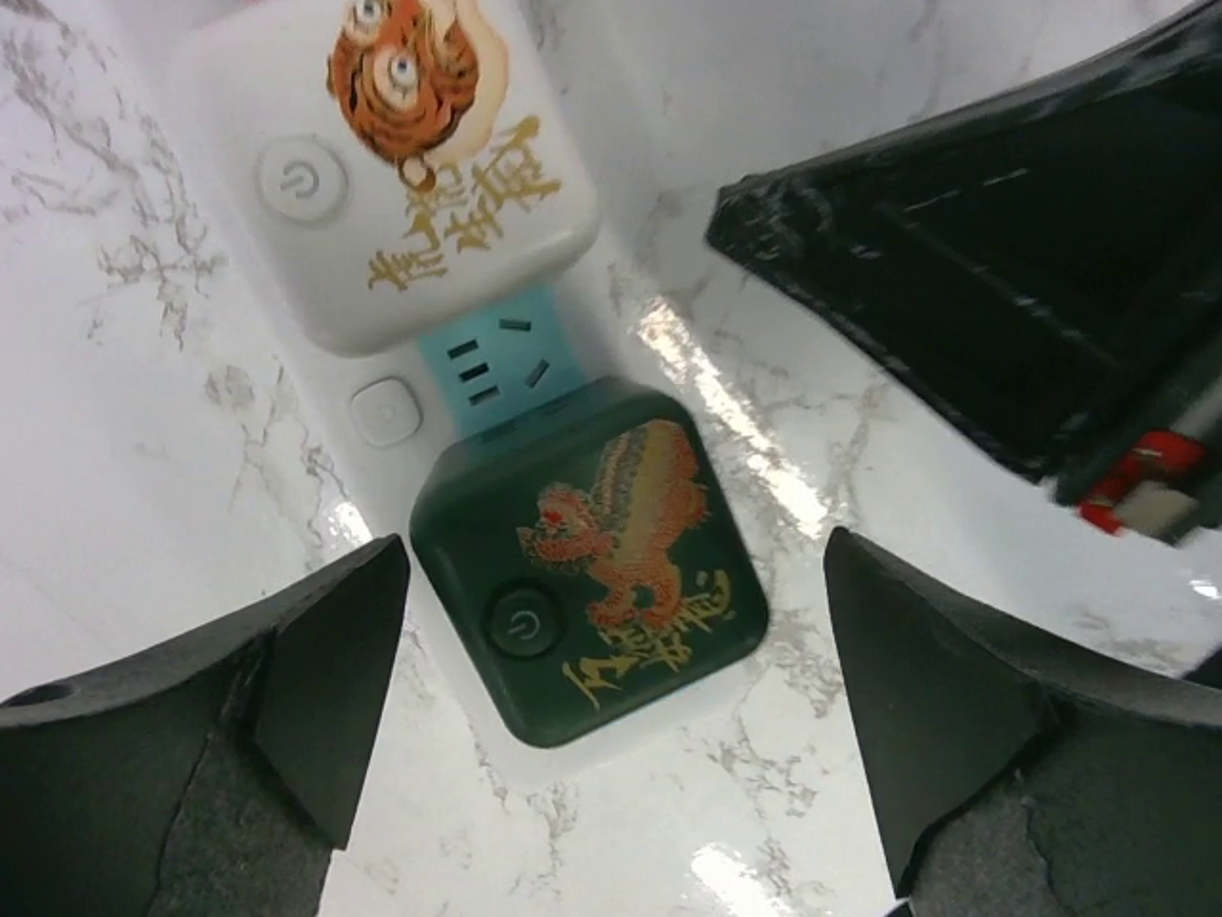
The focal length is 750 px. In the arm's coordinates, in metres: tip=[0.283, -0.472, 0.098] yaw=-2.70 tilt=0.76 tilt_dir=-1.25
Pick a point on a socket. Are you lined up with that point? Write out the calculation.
Socket: at (503, 362)
Where the gripper would land, going straight down: (613, 555)
Error right in the picture ≈ -0.023 m
Error up in the picture ≈ 0.038 m
Picture right, in the arm's axes = (cos(yaw), sin(yaw)) = (cos(-2.70), sin(-2.70)) = (-0.904, -0.427)
Picture up, in the arm's axes = (-sin(yaw), cos(yaw)) = (0.427, -0.904)
Move = error right · picture right + error up · picture up = -0.023 · (-0.904, -0.427) + 0.038 · (0.427, -0.904) = (0.037, -0.025) m
New position = tip + move = (0.283, -0.472) + (0.037, -0.025) = (0.320, -0.497) m
Length of the move = √(0.037² + (-0.025)²) = 0.045 m
Lined up (within 0.02 m)? 0.045 ≥ 0.02, so no
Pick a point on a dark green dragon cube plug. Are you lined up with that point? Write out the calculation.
Dark green dragon cube plug: at (579, 543)
Where the gripper would land, going straight down: (613, 555)
Error right in the picture ≈ -0.007 m
Error up in the picture ≈ 0.006 m
Picture right, in the arm's axes = (cos(yaw), sin(yaw)) = (cos(-2.70), sin(-2.70)) = (-0.904, -0.427)
Picture up, in the arm's axes = (-sin(yaw), cos(yaw)) = (0.427, -0.904)
Move = error right · picture right + error up · picture up = -0.007 · (-0.904, -0.427) + 0.006 · (0.427, -0.904) = (0.009, -0.002) m
New position = tip + move = (0.283, -0.472) + (0.009, -0.002) = (0.292, -0.474) m
Length of the move = √(0.009² + (-0.002)²) = 0.009 m
Lined up (within 0.02 m)? 0.009 < 0.02, so yes
